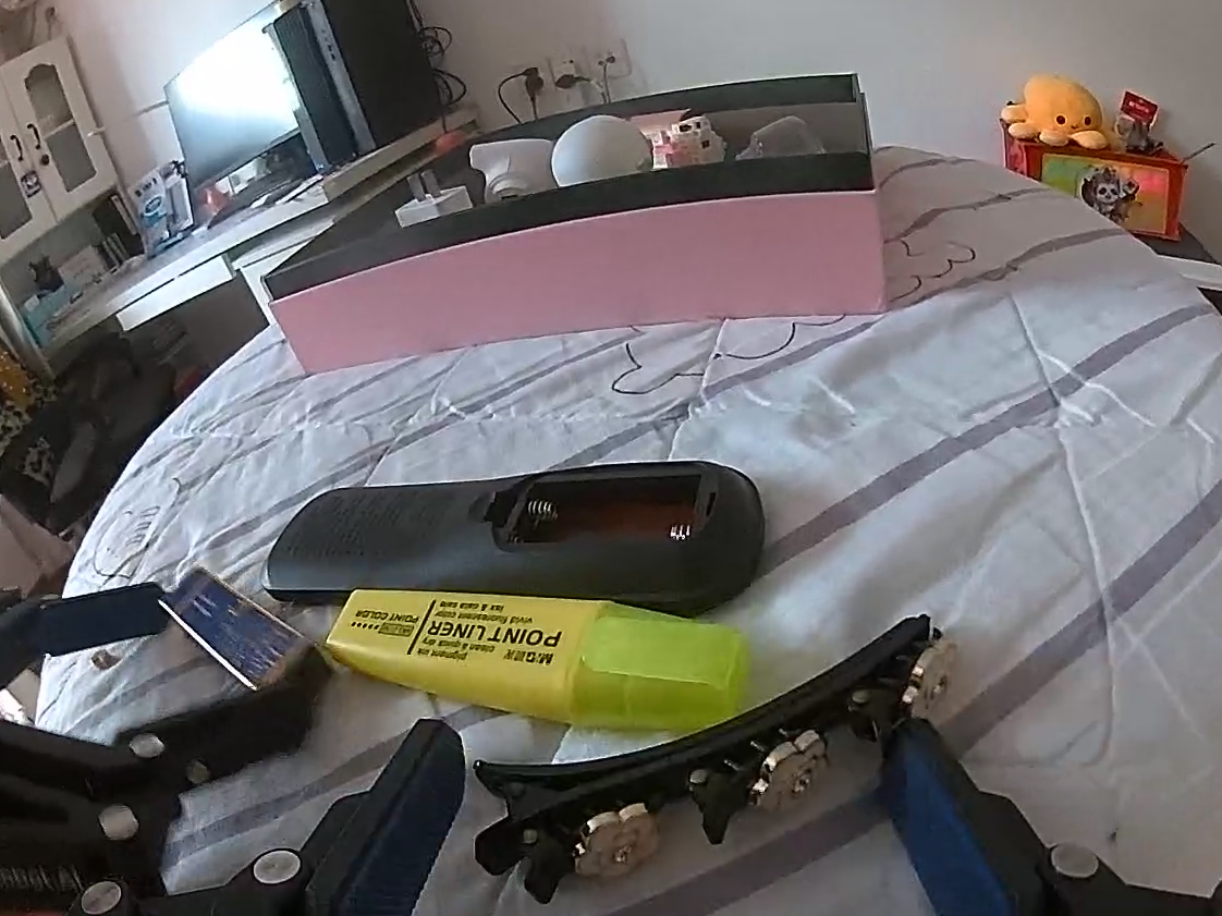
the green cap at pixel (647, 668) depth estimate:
12.1 cm
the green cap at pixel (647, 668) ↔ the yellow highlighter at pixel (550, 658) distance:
2.0 cm
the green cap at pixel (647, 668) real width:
2.1 cm
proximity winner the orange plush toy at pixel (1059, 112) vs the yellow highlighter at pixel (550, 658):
the yellow highlighter
